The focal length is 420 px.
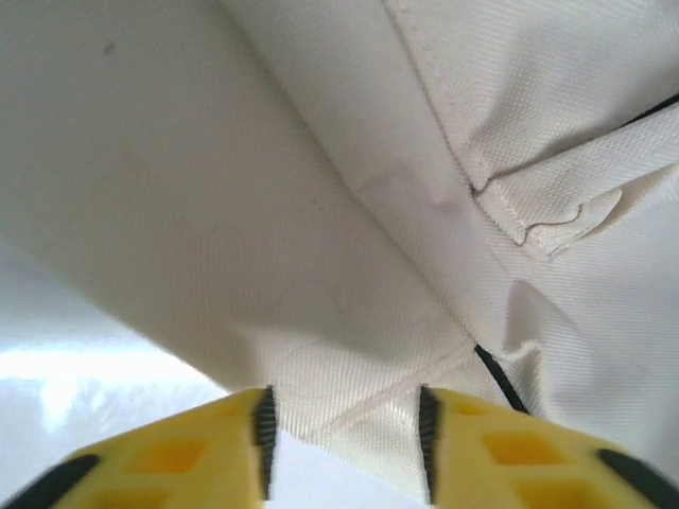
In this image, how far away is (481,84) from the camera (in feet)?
0.329

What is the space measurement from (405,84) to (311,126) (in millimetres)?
24

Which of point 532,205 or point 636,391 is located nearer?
point 532,205

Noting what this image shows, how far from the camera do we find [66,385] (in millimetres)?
113

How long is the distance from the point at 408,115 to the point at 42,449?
0.437 feet

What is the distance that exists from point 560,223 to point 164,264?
0.348 ft

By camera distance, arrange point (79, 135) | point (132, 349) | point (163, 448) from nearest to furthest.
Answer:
point (163, 448)
point (79, 135)
point (132, 349)

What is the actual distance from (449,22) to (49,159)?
0.096m

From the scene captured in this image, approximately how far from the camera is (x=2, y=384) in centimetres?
10.6

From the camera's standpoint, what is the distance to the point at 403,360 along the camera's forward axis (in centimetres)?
11.3

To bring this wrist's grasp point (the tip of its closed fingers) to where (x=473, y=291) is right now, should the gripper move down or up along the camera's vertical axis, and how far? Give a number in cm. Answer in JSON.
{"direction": "up", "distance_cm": 2.4}

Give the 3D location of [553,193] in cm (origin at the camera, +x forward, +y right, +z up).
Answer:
(11.1, 5.7, 1.6)

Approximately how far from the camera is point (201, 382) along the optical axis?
131 mm

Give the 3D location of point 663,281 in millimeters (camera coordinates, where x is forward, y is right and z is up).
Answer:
(135, 105, -10)

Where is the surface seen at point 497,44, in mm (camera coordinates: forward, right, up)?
(96, 36, 48)

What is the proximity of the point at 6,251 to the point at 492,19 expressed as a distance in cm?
12.6

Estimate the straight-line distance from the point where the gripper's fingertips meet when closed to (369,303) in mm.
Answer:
29

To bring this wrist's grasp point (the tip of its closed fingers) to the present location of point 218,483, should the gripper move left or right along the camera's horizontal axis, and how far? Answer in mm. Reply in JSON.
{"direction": "left", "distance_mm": 19}

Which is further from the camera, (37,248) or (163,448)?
(37,248)

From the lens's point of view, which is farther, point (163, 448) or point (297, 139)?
point (297, 139)

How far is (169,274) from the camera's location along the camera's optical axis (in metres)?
0.105

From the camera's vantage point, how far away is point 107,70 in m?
0.091

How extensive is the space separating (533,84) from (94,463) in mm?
119

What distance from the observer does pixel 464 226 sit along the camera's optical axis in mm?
111

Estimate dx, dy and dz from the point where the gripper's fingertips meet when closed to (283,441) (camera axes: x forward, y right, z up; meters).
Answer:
(0.058, -0.022, -0.035)

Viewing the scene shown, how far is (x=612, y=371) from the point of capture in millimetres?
137

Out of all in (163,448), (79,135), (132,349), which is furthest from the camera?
(132,349)
